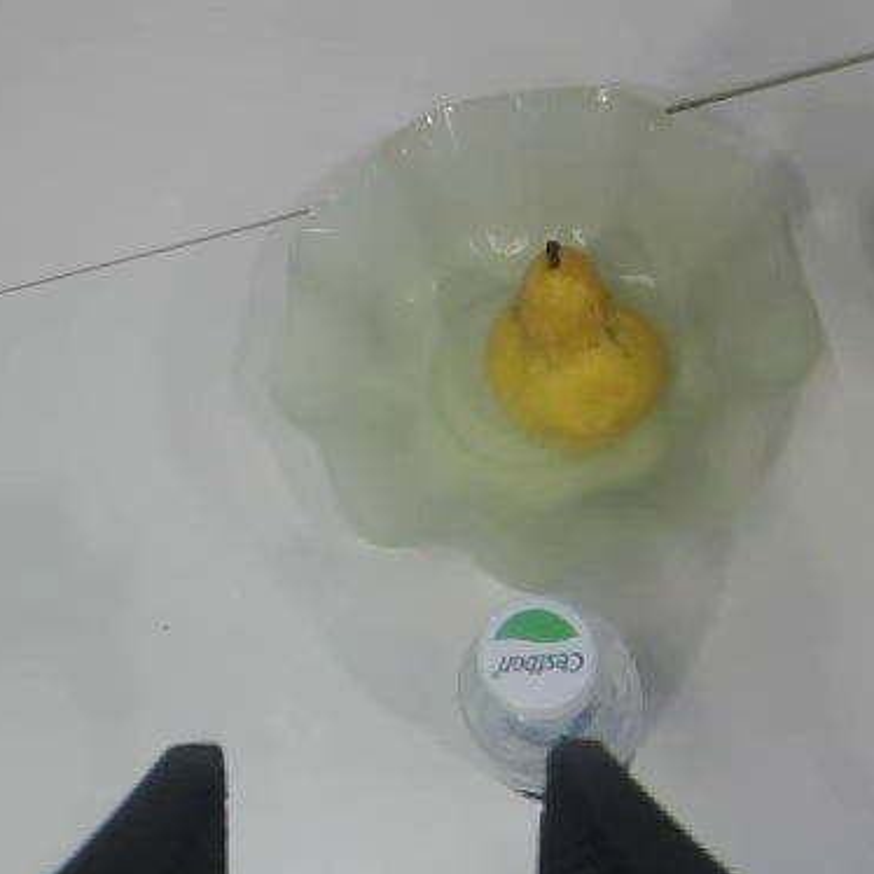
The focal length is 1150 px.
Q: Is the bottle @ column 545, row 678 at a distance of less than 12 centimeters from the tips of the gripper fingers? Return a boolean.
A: False
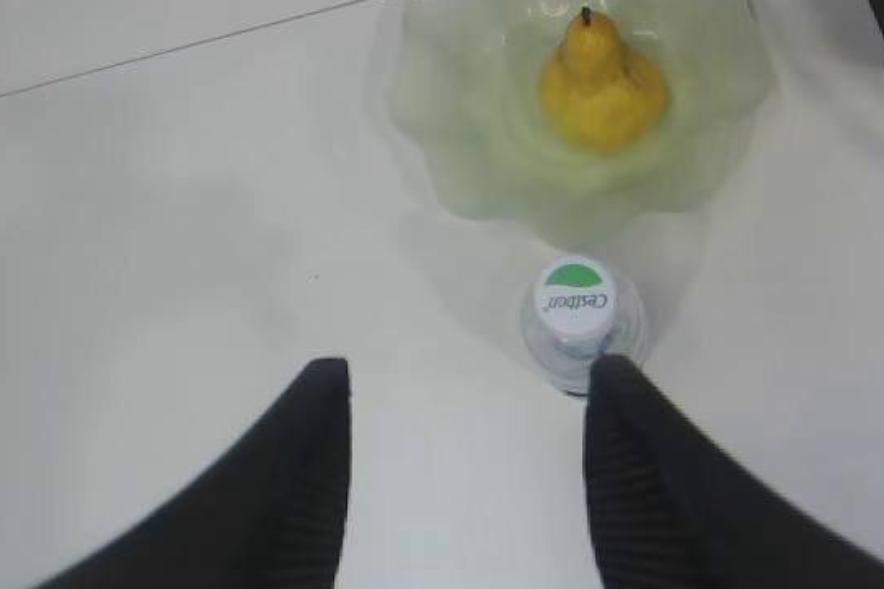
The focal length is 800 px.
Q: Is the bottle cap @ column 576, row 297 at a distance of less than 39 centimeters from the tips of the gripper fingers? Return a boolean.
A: True
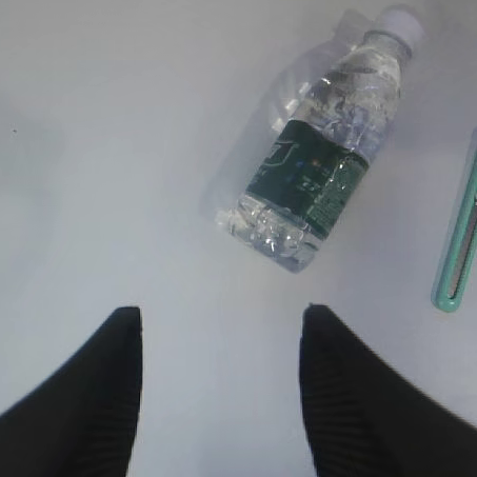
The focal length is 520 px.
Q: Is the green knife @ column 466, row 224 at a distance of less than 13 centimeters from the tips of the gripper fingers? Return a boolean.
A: False
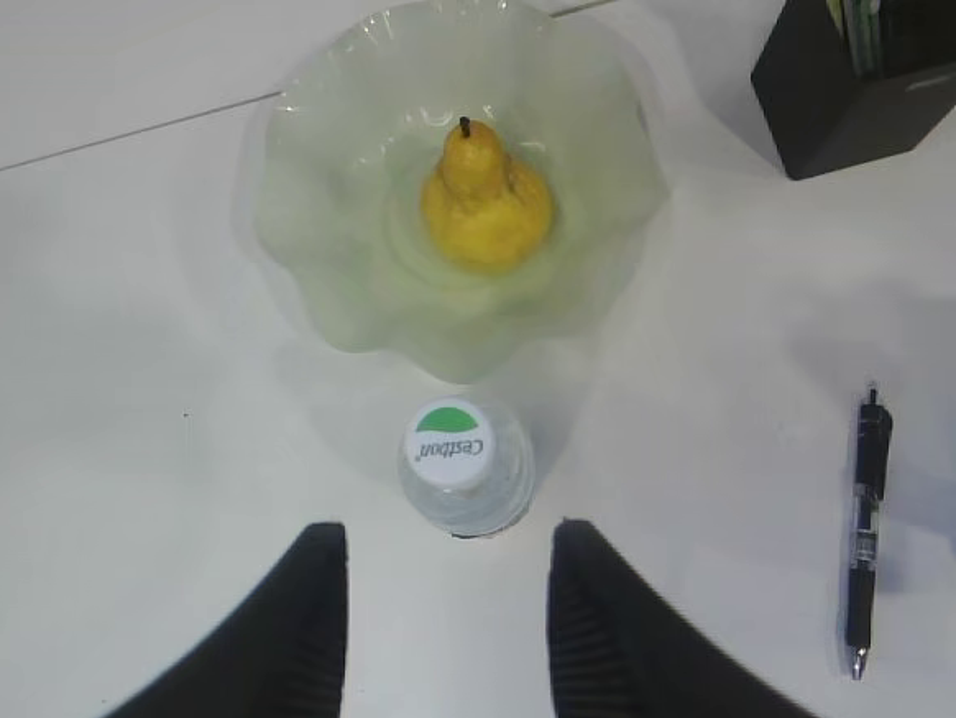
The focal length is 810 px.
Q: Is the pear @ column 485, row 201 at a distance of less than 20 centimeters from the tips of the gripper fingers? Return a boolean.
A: False
